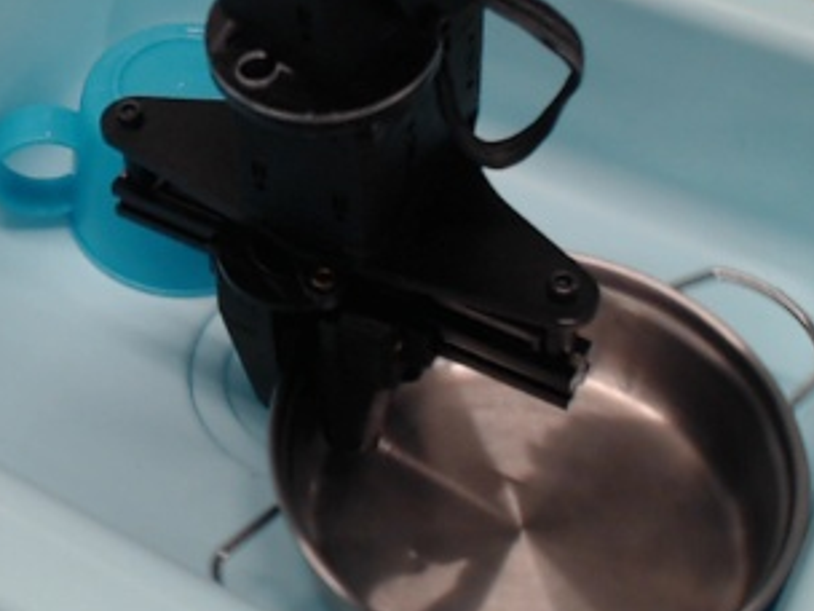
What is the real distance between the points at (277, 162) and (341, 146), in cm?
1.7
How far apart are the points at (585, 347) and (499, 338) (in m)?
0.015
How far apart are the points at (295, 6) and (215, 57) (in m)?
0.022
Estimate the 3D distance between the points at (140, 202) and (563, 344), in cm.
9.2
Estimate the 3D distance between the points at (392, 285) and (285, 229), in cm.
2.7
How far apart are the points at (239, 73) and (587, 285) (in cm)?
7.4
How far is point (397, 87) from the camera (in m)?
0.263
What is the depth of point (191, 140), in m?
0.321
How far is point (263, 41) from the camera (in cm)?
26.9
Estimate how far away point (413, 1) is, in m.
0.246
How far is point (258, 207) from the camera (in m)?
0.302
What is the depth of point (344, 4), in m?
0.247
